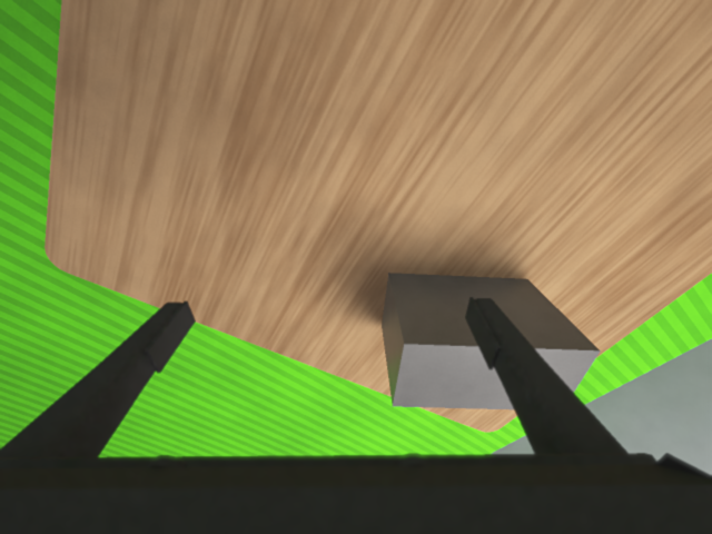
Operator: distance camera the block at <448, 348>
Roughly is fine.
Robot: The camera is 15 cm from the block at <448, 348>.
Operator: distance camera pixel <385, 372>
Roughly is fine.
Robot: The camera is 27 cm from pixel <385, 372>.
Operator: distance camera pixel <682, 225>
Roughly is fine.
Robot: The camera is 20 cm from pixel <682, 225>.
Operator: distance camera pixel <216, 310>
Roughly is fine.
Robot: The camera is 23 cm from pixel <216, 310>.
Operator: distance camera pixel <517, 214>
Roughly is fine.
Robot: The camera is 20 cm from pixel <517, 214>.
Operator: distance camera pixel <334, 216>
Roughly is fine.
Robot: The camera is 20 cm from pixel <334, 216>.
